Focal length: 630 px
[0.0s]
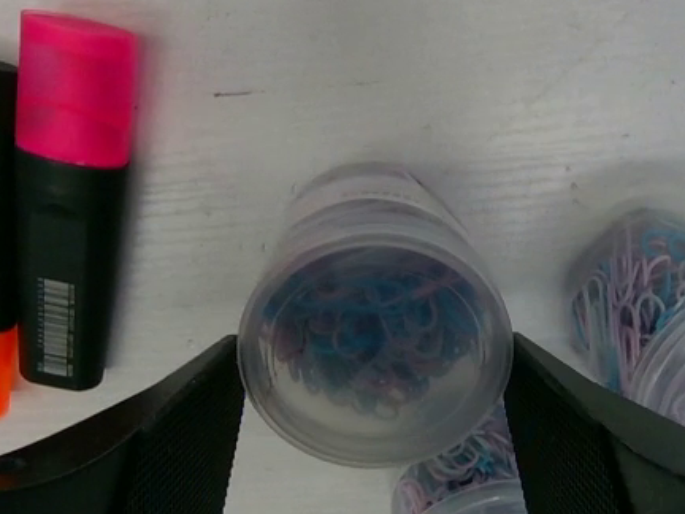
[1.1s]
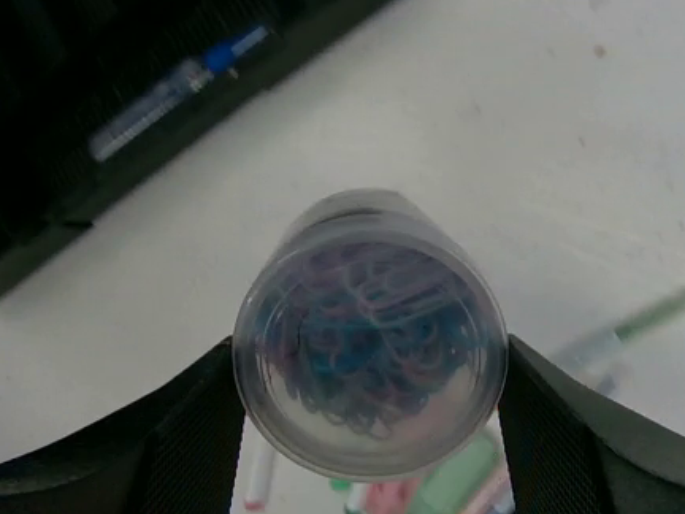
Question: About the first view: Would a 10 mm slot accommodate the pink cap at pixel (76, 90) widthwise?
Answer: No.

